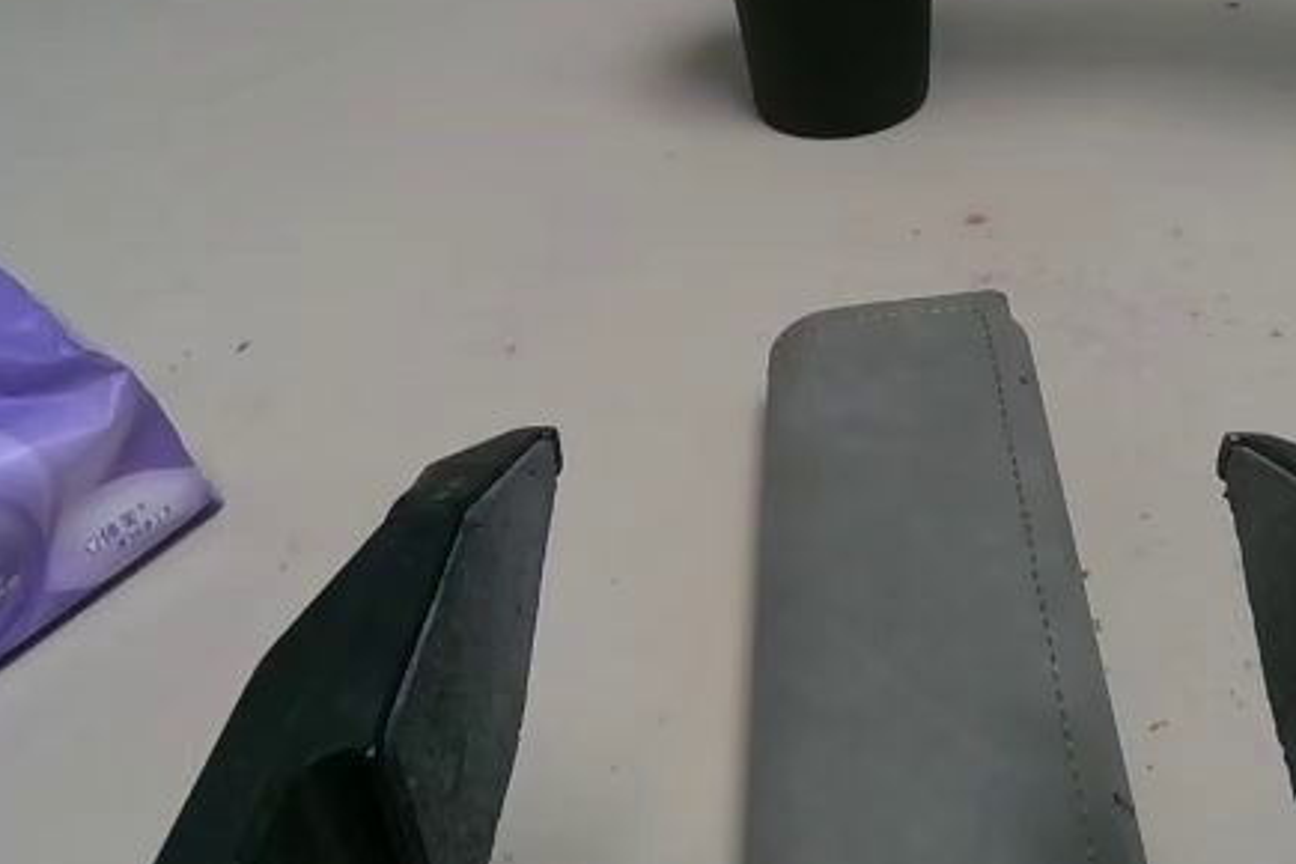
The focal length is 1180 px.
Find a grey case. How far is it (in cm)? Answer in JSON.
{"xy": [939, 782], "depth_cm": 17.2}
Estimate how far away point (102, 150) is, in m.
0.446
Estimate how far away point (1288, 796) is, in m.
0.189
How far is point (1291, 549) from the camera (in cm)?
10.4
